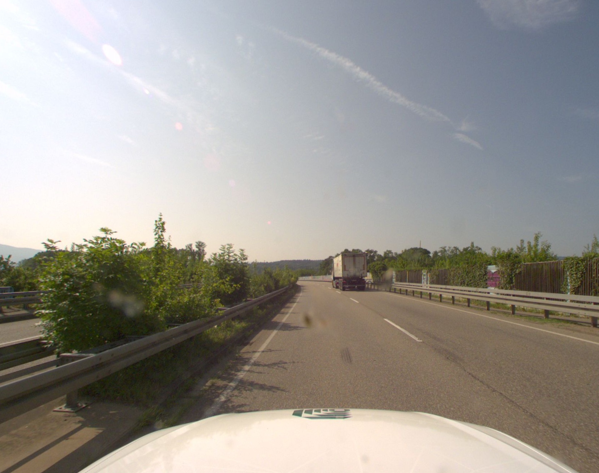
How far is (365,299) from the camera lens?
21393 millimetres

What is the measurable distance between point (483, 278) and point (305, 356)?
58.8 feet

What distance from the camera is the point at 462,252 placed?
2689 centimetres

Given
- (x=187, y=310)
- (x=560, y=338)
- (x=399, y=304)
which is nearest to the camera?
(x=187, y=310)

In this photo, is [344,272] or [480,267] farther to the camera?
[344,272]

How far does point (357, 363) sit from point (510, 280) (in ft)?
51.0

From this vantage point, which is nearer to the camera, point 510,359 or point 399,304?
point 510,359

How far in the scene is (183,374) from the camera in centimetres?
511

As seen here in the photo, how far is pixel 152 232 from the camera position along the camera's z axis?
6.93 metres

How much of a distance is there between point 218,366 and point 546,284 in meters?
15.5

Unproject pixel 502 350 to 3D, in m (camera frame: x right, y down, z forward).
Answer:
(3.98, 2.22, 6.53)

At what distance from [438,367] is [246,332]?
201 inches

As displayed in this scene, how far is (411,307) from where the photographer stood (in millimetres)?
15919

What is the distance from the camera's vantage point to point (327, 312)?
1458 centimetres

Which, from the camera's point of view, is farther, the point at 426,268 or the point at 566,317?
the point at 426,268

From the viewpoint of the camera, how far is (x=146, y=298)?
548 centimetres

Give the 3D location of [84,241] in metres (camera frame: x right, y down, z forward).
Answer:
(-3.22, 0.10, 5.45)

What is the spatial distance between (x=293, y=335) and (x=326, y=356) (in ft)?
8.71

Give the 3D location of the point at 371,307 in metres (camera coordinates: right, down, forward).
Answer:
(3.40, 3.36, 16.38)

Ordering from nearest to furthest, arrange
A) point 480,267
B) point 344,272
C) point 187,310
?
1. point 187,310
2. point 480,267
3. point 344,272

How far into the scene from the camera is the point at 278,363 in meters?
6.19

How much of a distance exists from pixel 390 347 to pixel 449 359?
1.41 m

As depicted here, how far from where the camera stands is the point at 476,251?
26.4 meters
